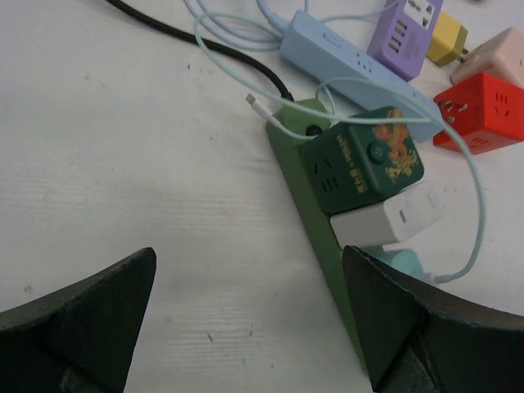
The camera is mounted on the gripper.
Along the camera's left-right direction, which way would the yellow plug have to move to get closer to the light blue power strip @ (351, 61): left or right?
Left

Someone behind the camera is looking at the dark green cube adapter. Which way should they turn their head to see the yellow plug, left or right?
Right

Looking through the camera, which side of the dark green cube adapter does the red cube socket @ (483, 115) not sit on, right or left?
Left

Within the frame, could more equal-width items be lined up side by side to the left of the purple power strip @ (405, 29) than to its right?
Yes

Which way should the camera pan to push the purple power strip @ (405, 29) further from the centre of the view, left or right?
Left

If a laser pointer held at the light blue power strip @ (351, 61) put its dot on the red cube socket @ (483, 115), in which direction across the image was it shining, left or right?
Right

